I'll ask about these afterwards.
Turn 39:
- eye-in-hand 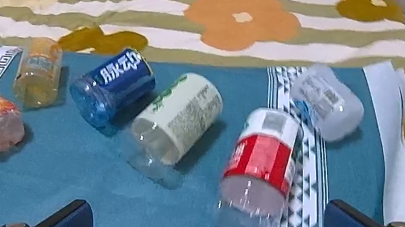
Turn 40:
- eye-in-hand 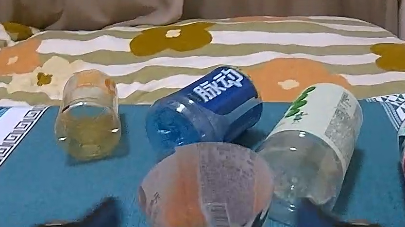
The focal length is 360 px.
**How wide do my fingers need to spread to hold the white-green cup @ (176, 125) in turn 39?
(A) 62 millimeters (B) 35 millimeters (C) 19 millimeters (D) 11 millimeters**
A

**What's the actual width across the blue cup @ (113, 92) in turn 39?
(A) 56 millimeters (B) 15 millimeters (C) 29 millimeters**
A

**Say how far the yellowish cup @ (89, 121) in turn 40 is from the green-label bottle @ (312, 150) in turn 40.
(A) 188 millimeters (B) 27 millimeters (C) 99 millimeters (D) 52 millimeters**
A

